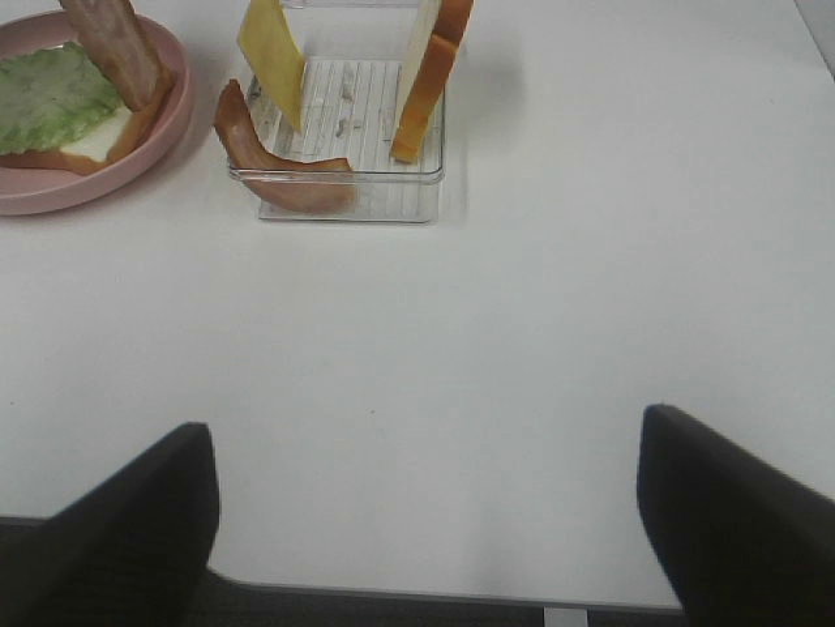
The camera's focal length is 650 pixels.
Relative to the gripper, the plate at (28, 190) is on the left.
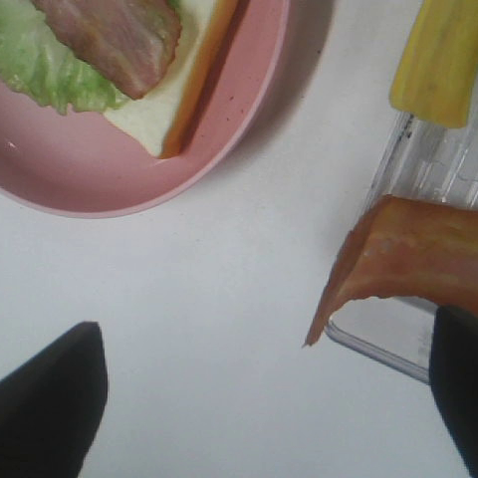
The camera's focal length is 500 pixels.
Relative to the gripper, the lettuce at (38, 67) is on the left.
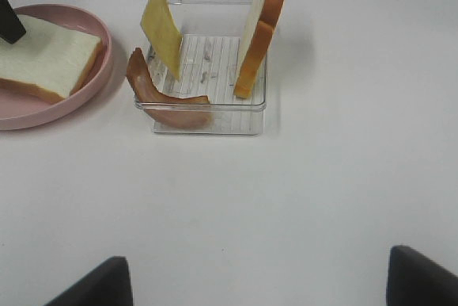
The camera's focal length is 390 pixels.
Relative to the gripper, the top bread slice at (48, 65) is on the left.
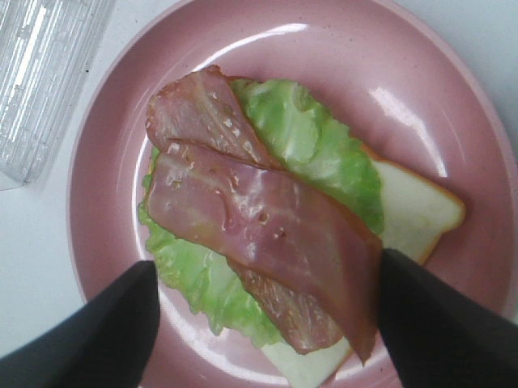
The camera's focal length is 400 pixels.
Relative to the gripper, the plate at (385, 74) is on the right.
